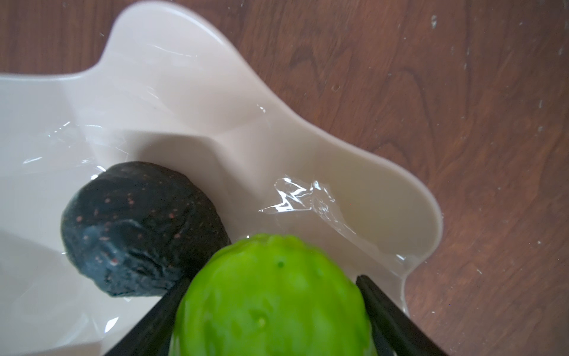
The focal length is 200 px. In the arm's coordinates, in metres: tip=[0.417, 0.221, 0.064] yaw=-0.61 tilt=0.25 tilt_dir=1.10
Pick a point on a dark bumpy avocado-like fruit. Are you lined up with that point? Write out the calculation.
Dark bumpy avocado-like fruit: at (138, 227)
Where the gripper would land: (280, 234)
Offset right in the picture ~ -0.056 m
Offset up in the picture ~ 0.033 m
Picture right, in the arm's axes = (cos(yaw), sin(yaw)) = (cos(-0.61), sin(-0.61)) = (0.820, -0.573)
Picture up, in the arm's axes = (-sin(yaw), cos(yaw)) = (0.573, 0.820)
Move = offset right * picture right + offset up * picture up = -0.056 * (0.820, -0.573) + 0.033 * (0.573, 0.820) = (-0.027, 0.059) m
Goal = tip + move = (0.417, 0.221) + (-0.027, 0.059) = (0.390, 0.280) m
Distance to move = sqrt((-0.027)**2 + 0.059**2) = 0.065 m
Lined up (within 0.02 m)? 0.065 >= 0.02, so no
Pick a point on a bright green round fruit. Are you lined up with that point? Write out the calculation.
Bright green round fruit: at (270, 308)
Where the gripper would land: (280, 234)
Offset right in the picture ~ -0.001 m
Offset up in the picture ~ 0.019 m (as if seen from straight overhead; perspective puts the point's pixel below the landing spot)
Picture right, in the arm's axes = (cos(yaw), sin(yaw)) = (cos(-0.61), sin(-0.61)) = (0.820, -0.573)
Picture up, in the arm's axes = (-sin(yaw), cos(yaw)) = (0.573, 0.820)
Move = offset right * picture right + offset up * picture up = -0.001 * (0.820, -0.573) + 0.019 * (0.573, 0.820) = (0.010, 0.016) m
Goal = tip + move = (0.417, 0.221) + (0.010, 0.016) = (0.427, 0.237) m
Distance to move = sqrt(0.010**2 + 0.016**2) = 0.019 m
Lined up (within 0.02 m)? 0.019 < 0.02, so yes
